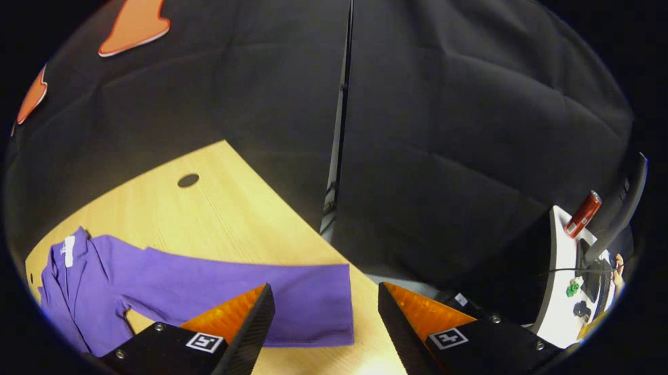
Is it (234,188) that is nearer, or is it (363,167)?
(234,188)

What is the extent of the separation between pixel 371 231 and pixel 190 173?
2.320 ft

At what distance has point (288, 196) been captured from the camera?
0.807 metres

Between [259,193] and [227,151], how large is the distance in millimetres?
218

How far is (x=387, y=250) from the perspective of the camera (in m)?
0.877

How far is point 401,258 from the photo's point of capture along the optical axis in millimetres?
850

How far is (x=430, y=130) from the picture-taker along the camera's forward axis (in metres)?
0.554

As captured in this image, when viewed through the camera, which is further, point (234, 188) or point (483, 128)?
point (483, 128)

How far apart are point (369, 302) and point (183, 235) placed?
0.982 ft

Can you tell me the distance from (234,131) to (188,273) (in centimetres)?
44.3

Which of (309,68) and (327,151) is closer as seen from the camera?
(309,68)

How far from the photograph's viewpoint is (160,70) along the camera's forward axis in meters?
0.276

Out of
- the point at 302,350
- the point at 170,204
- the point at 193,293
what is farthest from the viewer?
the point at 170,204

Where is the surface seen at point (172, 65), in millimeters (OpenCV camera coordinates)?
(-331, -300, 291)

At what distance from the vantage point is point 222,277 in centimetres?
23.5

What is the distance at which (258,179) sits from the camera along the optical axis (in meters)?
0.418

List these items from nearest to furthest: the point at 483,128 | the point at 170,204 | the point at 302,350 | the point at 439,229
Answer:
the point at 302,350, the point at 170,204, the point at 483,128, the point at 439,229

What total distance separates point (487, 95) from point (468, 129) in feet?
0.414

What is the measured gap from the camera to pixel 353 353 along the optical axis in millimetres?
161

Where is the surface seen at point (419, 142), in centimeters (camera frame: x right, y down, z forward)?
(25.0, -15.0, 59.0)

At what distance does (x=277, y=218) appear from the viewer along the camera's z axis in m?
0.336

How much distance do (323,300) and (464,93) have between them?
1.949 ft

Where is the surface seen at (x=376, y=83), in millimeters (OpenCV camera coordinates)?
(124, -338, 551)
